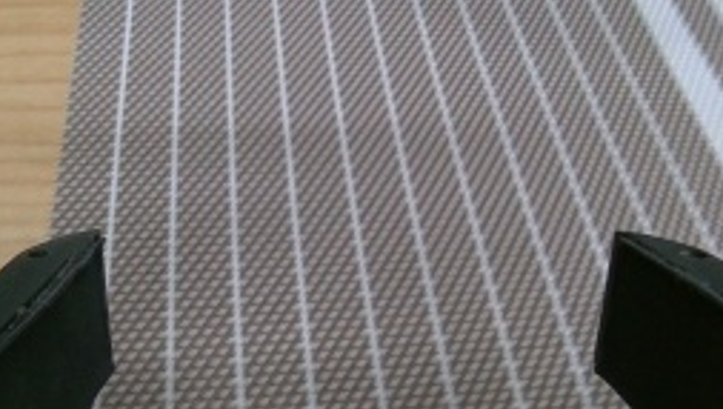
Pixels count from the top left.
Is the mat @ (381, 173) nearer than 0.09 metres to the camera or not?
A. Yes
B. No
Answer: B
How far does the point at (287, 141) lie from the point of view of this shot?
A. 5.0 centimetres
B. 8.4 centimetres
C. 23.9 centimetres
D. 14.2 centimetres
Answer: D
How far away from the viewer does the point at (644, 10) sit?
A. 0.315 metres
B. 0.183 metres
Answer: B
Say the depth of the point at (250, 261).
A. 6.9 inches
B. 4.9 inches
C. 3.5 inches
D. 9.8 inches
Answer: B
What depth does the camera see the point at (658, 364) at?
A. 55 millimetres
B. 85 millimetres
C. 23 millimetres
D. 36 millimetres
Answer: B
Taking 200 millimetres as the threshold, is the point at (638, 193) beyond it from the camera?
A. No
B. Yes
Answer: A
